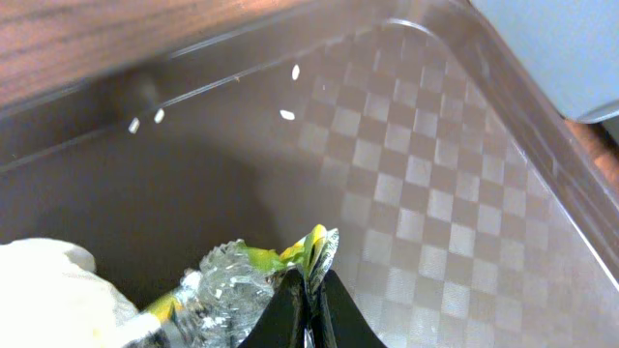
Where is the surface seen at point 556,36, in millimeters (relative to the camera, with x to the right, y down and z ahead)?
(122, -69, 155)

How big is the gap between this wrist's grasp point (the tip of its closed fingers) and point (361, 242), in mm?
39

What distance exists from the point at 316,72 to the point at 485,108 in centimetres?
8.8

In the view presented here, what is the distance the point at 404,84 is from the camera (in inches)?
6.04

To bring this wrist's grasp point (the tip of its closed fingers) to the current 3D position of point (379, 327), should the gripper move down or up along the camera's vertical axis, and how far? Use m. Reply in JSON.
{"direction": "down", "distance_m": 0.025}

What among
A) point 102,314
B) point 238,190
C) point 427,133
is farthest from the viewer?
point 427,133

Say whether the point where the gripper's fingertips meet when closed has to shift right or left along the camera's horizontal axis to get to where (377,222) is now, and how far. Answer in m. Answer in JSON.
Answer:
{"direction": "right", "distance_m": 0.028}

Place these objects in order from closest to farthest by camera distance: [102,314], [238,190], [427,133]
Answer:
[102,314], [238,190], [427,133]

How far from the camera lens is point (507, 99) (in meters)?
0.160

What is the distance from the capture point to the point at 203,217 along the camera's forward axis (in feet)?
0.393

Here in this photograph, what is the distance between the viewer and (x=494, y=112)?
15.9 centimetres

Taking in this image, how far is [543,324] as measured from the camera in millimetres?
133

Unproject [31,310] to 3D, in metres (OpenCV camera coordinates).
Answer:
(-0.081, 0.040, 0.090)

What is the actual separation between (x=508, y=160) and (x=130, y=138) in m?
0.170

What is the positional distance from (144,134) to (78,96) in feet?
0.096

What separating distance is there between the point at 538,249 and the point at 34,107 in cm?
21.9

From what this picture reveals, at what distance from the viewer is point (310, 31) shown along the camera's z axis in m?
0.150

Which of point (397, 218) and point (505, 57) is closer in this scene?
point (397, 218)

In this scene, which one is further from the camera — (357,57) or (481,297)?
(357,57)

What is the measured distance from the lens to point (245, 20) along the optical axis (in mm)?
150

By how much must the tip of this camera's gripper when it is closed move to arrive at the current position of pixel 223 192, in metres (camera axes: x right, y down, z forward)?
(-0.034, -0.026, 0.028)

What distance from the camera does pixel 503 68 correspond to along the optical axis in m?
0.163

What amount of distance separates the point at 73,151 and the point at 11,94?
0.119 ft

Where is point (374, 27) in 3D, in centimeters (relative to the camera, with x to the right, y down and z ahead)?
(3.2, -7.5, 15.9)

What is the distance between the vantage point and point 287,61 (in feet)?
0.475

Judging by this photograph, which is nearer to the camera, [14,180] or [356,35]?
[14,180]

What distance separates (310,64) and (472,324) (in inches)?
5.20
